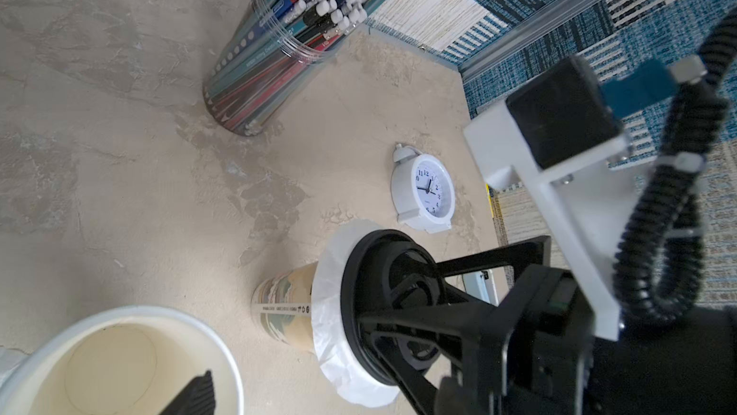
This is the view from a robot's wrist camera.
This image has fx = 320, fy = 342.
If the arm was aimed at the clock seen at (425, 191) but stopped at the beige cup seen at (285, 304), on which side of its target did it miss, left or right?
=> left
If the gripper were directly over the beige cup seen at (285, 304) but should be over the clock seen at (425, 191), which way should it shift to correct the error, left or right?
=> right
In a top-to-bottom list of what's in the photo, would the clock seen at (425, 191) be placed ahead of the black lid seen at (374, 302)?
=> yes
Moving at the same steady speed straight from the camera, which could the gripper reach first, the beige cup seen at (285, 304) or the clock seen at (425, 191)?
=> the beige cup
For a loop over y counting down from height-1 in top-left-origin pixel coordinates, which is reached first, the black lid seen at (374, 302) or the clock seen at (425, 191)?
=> the black lid
